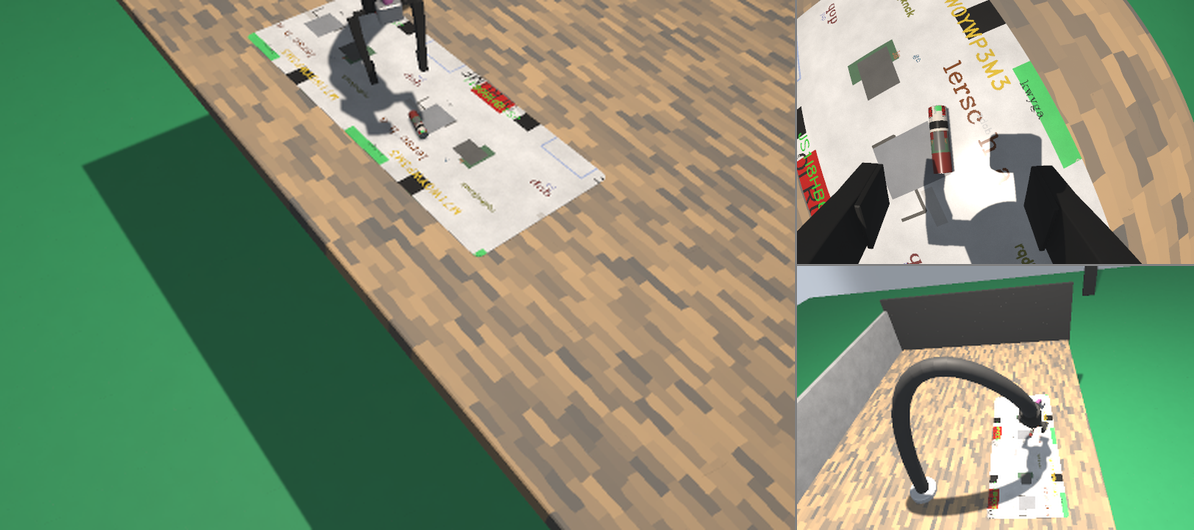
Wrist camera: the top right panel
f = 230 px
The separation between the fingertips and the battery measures 7.2 centimetres.
